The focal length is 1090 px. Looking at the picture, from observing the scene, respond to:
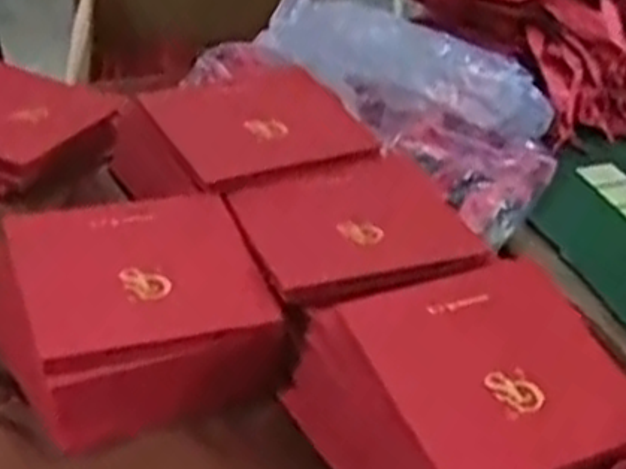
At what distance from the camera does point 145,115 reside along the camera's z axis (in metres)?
0.823

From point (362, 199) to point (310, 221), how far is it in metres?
0.049

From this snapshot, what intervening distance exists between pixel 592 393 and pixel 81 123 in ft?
1.550

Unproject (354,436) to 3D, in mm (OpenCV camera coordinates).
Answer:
(23, 113, 605)

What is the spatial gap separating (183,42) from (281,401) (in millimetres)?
1102

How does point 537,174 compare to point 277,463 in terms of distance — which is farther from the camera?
point 537,174

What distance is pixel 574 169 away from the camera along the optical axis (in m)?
0.896

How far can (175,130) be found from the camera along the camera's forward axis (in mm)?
802

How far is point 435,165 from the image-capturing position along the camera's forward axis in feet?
2.725

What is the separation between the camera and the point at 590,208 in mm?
874

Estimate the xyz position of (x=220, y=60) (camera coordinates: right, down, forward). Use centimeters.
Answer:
(-8.2, -15.5, 98.2)

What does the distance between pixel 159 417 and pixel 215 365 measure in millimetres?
53

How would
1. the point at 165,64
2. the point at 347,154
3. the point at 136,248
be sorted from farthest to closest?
the point at 165,64, the point at 347,154, the point at 136,248

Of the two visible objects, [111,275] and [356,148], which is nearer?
[111,275]

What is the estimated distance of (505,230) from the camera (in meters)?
0.780

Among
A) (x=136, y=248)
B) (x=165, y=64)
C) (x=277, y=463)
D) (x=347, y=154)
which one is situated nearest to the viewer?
(x=277, y=463)

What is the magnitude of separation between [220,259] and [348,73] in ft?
0.958

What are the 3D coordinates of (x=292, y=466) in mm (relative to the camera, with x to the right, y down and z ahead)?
(-12, 132, 621)

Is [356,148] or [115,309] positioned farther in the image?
[356,148]

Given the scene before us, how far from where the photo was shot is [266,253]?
687 mm

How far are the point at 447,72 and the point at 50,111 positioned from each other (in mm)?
320

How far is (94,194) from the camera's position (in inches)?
33.76

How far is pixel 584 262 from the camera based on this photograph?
2.771ft
